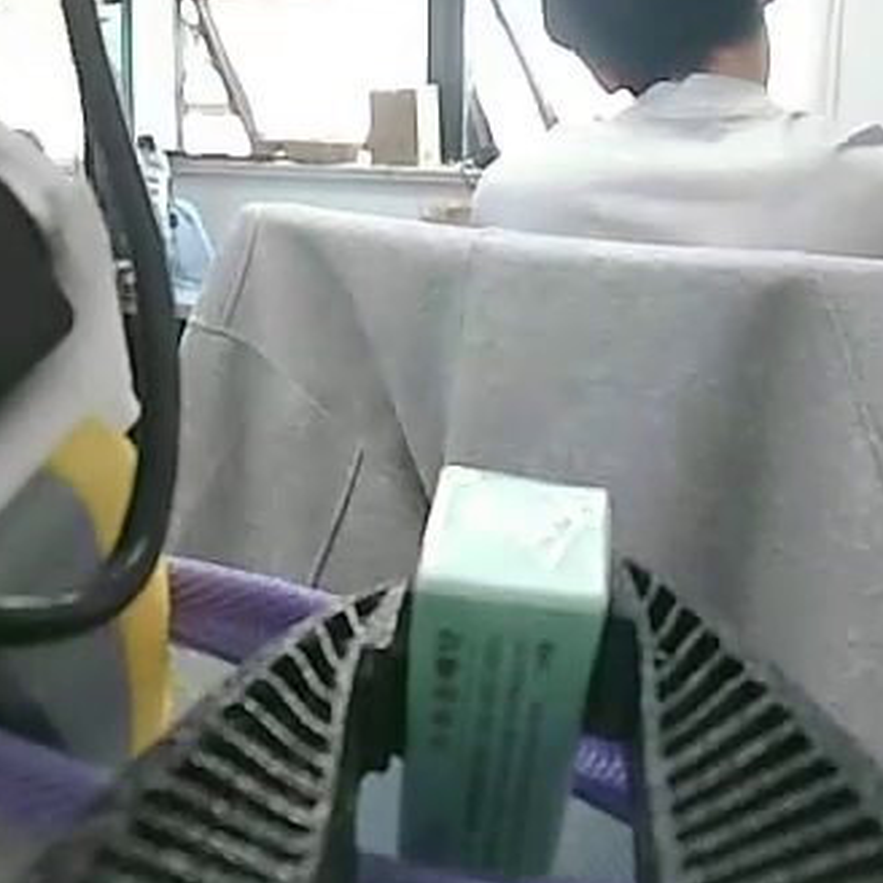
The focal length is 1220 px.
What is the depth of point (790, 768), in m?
0.099
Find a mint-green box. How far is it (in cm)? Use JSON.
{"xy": [507, 682], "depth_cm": 12.6}
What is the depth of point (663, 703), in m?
0.106
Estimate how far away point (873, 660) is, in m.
0.591
